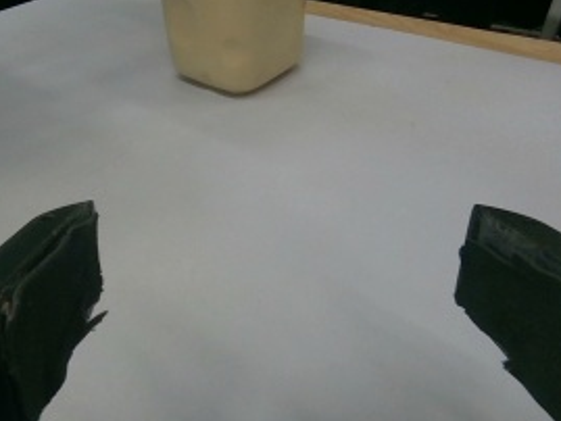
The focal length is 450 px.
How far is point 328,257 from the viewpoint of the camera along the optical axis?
0.686 ft

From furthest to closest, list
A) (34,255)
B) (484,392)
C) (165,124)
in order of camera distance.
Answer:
(165,124)
(484,392)
(34,255)

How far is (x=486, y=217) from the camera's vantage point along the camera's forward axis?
8.7cm

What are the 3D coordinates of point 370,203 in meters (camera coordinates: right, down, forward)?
(0.045, -0.004, 0.237)

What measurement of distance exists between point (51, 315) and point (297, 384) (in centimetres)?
11.3

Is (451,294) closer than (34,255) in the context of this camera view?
No

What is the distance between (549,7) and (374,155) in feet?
5.052

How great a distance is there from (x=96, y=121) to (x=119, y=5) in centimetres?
27.0

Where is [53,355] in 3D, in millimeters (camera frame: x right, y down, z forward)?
(-37, 24, 70)

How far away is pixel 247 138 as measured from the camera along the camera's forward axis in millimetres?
283

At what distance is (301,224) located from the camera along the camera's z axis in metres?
0.226

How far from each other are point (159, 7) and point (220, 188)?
0.341 m

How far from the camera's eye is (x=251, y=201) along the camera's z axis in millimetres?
239

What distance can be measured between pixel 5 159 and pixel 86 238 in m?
0.239

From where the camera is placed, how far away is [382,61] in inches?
14.35

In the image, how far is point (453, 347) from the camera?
0.176 meters

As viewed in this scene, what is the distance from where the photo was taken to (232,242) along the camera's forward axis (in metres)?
0.216

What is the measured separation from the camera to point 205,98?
1.062ft

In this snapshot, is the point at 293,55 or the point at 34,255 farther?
the point at 293,55

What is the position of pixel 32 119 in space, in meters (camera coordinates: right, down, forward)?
(-0.179, -0.066, 0.309)

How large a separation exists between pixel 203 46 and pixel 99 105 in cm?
9.0

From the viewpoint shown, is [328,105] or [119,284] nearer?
[119,284]

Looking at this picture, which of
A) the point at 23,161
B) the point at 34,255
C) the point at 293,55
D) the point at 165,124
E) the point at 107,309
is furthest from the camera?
the point at 293,55
